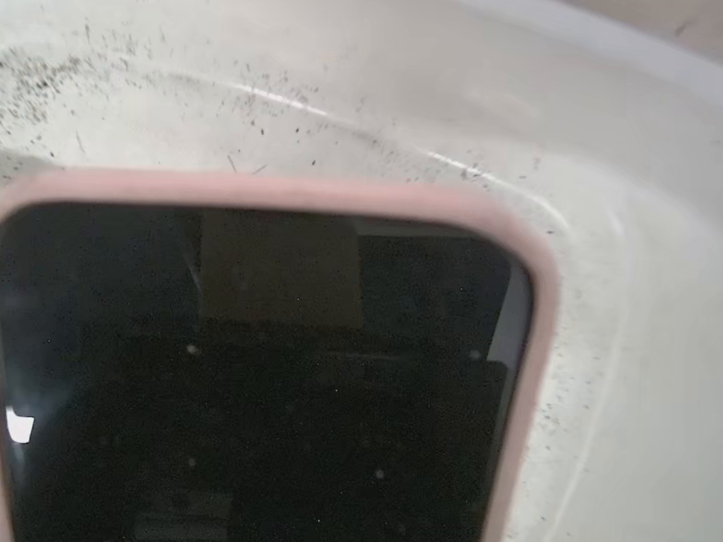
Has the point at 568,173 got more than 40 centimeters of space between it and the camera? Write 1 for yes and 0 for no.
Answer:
0
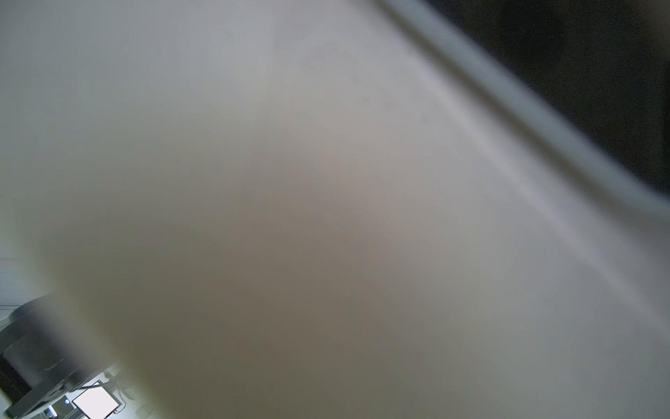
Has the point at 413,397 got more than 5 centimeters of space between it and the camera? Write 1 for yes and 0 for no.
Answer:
1
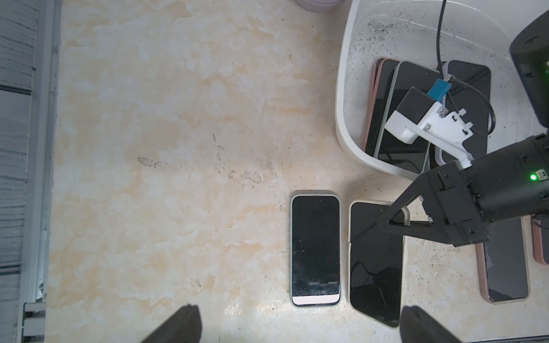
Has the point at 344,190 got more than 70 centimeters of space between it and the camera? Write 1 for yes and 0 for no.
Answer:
0
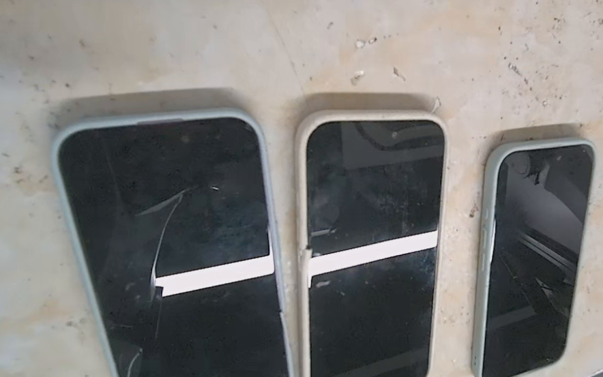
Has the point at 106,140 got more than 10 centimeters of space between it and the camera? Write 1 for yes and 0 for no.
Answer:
1
